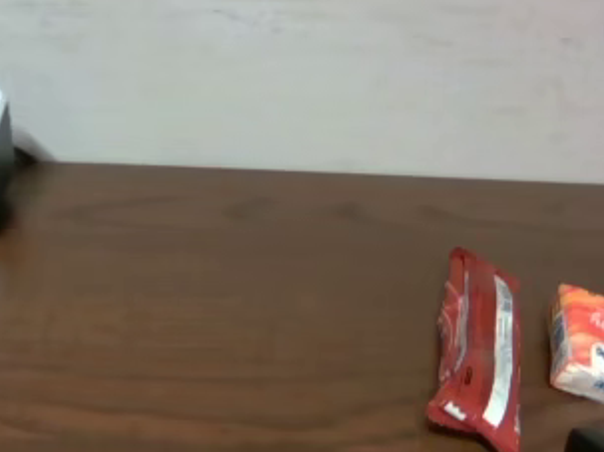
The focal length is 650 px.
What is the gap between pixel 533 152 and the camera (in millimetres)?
642

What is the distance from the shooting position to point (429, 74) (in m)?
0.596

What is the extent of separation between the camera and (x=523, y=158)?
64.4 centimetres

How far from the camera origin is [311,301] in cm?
43.6

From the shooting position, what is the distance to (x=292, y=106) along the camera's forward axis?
59.7cm

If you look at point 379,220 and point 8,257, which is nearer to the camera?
point 8,257

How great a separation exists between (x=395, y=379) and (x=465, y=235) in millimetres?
203

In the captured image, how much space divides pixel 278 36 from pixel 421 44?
4.86 inches

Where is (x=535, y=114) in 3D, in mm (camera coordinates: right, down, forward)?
(208, -100, 624)

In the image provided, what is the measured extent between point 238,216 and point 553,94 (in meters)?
0.306

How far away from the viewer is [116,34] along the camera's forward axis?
21.62 inches

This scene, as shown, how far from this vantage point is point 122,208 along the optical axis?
0.526 meters

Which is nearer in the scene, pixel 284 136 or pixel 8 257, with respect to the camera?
pixel 8 257

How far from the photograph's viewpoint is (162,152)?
0.604 m

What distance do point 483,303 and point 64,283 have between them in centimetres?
27.0

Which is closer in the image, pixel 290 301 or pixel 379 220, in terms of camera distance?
pixel 290 301

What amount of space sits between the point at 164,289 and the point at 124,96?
8.92 inches

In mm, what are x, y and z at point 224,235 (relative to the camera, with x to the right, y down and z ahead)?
(-61, 8, 502)

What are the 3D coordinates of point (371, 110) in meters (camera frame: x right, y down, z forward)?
(0.061, -0.104, 0.606)

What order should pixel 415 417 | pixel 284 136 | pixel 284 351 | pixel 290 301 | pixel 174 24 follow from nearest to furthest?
1. pixel 415 417
2. pixel 284 351
3. pixel 290 301
4. pixel 174 24
5. pixel 284 136

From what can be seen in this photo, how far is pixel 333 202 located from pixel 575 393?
0.261 metres

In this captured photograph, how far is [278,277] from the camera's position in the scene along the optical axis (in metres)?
0.457

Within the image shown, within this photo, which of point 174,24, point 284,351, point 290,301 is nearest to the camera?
point 284,351
